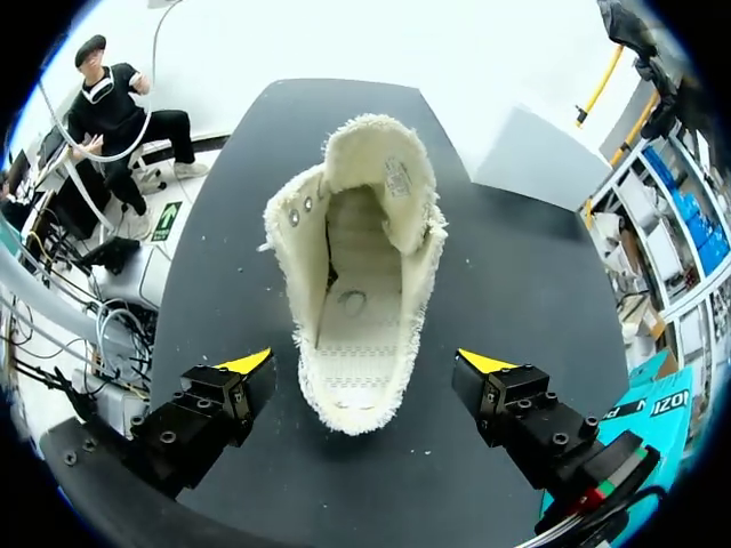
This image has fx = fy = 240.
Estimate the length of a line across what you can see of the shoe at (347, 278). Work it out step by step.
Actual size ≈ 8.8 cm
Edge pixels: (288, 295), (441, 252)
Size in pixels = √((441 − 288)² + (295 − 252)²) = 159 px
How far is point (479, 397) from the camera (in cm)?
8.0
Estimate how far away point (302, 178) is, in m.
0.136
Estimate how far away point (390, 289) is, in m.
0.204
